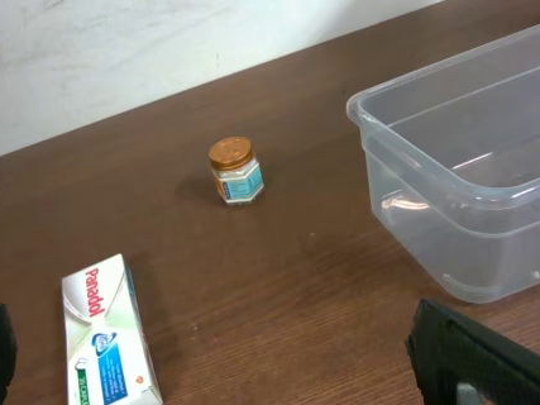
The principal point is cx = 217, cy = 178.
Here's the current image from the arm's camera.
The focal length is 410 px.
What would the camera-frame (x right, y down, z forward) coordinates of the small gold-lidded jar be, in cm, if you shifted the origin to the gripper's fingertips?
(1.8, -4.0, 26.6)
